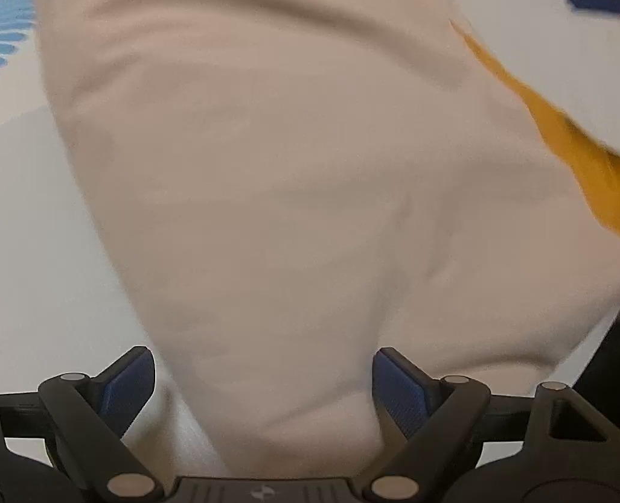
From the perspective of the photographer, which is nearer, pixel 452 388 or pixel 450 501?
pixel 450 501

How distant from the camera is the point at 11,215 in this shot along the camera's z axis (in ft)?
0.63

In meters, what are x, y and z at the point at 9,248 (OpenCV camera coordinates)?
(-0.144, -0.001, 0.182)

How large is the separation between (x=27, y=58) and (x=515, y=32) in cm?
49.1

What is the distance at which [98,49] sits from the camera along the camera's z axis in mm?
159

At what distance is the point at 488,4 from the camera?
459 millimetres

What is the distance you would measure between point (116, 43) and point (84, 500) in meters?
0.17

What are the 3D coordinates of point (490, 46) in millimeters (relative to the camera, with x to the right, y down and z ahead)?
(191, -210, 403)

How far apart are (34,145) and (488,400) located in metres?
0.25

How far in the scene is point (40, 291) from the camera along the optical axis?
173 mm

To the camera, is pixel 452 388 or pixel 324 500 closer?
pixel 324 500

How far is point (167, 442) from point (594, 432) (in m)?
0.16

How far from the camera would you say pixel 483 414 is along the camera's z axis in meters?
0.09

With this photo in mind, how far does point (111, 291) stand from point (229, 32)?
0.12 m

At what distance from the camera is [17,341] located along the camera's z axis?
0.523 ft

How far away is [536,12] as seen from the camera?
0.49 m

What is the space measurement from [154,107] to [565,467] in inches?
6.64

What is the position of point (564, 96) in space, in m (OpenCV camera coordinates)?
(0.271, -0.159, 0.397)

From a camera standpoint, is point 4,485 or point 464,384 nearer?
point 4,485

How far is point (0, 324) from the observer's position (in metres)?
0.16

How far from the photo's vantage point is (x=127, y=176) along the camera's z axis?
0.15 metres
